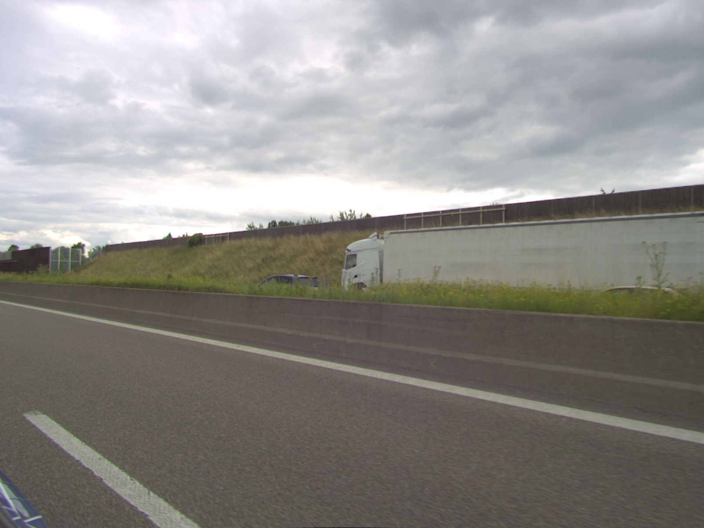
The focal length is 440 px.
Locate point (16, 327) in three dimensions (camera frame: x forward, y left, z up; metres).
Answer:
(11.52, 8.91, -1.64)

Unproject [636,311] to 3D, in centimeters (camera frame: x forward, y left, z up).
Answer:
(519, -333, -54)

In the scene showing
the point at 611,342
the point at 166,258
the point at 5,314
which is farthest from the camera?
the point at 166,258

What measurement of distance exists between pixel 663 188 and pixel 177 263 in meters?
61.7

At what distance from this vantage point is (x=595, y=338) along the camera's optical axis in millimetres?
5058

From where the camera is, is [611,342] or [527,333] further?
[527,333]

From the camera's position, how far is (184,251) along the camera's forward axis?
72003 mm

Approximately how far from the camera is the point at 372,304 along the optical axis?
23.7 ft

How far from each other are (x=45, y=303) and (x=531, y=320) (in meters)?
20.1

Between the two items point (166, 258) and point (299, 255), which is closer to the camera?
point (299, 255)

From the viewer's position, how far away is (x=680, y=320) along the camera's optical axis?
181 inches

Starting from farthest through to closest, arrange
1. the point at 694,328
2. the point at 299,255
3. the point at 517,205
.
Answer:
the point at 299,255
the point at 517,205
the point at 694,328

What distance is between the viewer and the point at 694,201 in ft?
98.6

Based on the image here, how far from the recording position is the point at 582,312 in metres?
5.28

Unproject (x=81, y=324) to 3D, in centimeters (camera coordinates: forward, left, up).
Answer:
(1211, 754, -165)

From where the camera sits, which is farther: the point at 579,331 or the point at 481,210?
the point at 481,210

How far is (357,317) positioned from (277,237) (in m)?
52.4

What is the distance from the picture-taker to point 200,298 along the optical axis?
1065 cm

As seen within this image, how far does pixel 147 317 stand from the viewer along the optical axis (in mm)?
12191

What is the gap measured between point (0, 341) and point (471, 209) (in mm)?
36893

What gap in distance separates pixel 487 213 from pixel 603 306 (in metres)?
35.4

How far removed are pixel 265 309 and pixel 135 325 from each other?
509 centimetres

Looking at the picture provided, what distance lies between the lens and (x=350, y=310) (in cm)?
740
